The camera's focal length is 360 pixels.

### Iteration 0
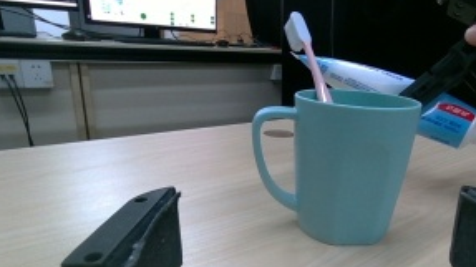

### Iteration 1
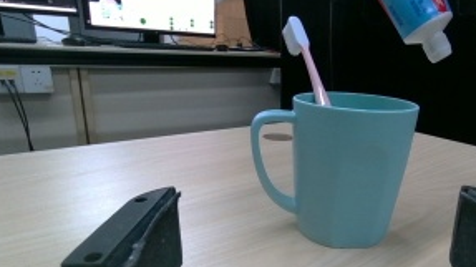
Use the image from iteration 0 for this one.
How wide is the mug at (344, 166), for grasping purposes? 10.4 centimeters.
